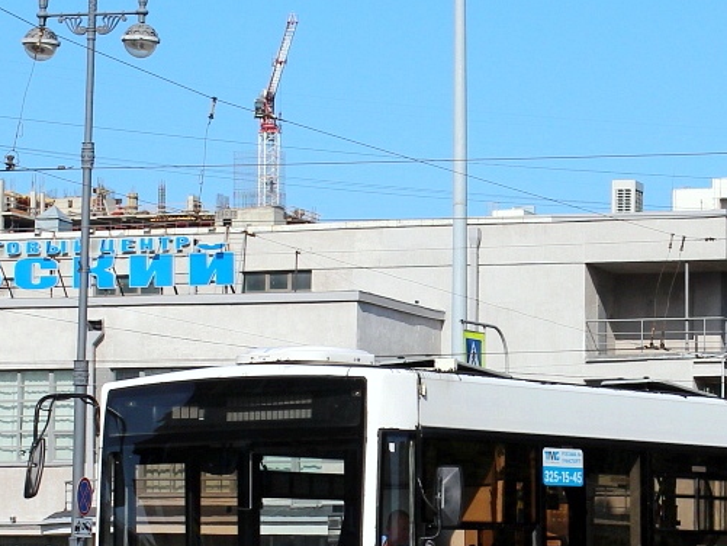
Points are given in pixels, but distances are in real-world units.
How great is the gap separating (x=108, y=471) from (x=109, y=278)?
38.2 m

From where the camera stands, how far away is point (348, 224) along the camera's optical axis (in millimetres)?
56079

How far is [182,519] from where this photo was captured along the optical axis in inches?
585

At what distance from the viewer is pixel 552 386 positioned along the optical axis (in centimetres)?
1542

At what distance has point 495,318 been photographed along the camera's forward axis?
176 feet

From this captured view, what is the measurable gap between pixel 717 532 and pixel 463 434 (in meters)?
2.80

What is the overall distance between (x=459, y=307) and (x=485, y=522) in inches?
515

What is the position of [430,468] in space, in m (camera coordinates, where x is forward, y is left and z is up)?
(14.45, -0.42, -1.25)

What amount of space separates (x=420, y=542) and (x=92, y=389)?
97.3ft

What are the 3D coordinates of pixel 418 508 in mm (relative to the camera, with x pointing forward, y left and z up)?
(14279, -346, -1491)

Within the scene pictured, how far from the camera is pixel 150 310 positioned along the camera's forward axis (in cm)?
4566

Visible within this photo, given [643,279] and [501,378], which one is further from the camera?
[643,279]

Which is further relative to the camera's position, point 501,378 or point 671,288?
point 671,288

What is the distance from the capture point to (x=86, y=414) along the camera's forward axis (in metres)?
37.3

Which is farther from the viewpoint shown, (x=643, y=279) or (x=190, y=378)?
(x=643, y=279)

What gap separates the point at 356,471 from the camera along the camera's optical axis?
46.6 ft

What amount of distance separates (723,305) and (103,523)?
40.0 m

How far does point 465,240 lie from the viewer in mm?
27894

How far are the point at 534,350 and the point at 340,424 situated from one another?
3903 cm

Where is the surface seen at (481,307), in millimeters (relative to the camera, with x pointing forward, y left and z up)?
(53876, -2797, -810)

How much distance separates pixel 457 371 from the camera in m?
15.0
